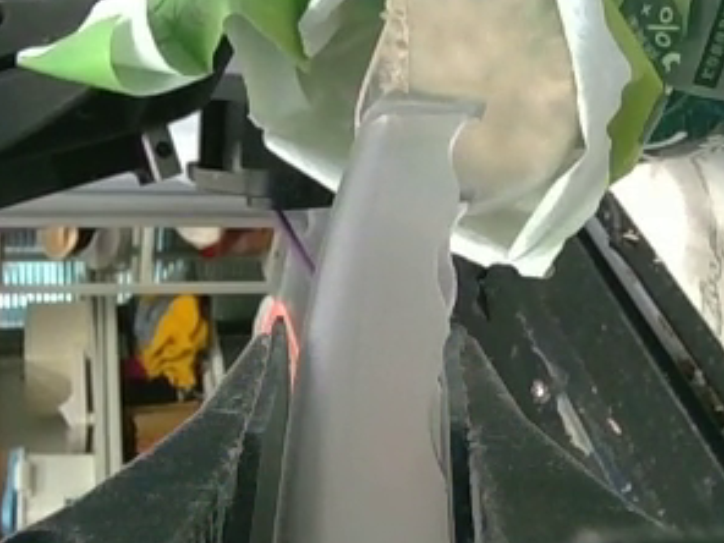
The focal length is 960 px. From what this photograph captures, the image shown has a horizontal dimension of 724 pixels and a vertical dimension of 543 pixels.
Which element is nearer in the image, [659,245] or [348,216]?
[348,216]

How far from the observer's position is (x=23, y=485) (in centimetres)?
241.2

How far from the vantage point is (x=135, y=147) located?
326 mm

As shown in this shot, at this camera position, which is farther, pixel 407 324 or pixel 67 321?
pixel 67 321

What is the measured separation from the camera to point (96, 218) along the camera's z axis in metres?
0.871

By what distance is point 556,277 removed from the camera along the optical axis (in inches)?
18.55

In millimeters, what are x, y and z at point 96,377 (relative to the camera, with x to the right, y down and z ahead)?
(-724, 289, 2693)

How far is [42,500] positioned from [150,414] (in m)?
0.334

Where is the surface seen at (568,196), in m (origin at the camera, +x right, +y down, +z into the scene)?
(0.042, -0.015, 0.192)

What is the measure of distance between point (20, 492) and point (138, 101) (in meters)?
2.296

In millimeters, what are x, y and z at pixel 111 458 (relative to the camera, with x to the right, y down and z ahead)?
(-620, 463, 2449)

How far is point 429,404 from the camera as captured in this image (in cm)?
12.7

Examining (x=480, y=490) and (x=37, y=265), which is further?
(x=37, y=265)

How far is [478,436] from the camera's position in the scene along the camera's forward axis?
10.0cm

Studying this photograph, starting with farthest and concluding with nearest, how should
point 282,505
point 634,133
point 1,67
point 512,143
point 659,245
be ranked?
point 659,245, point 1,67, point 634,133, point 512,143, point 282,505

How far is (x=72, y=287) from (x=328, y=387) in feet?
9.192

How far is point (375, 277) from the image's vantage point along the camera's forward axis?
145mm

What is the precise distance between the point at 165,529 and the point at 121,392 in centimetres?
284.5

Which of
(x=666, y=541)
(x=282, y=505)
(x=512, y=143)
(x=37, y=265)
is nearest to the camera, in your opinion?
(x=666, y=541)

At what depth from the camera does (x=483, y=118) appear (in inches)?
7.42

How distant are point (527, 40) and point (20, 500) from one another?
95.45 inches

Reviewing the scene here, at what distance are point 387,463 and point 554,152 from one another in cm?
9.4

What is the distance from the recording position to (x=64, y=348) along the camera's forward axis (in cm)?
284.2
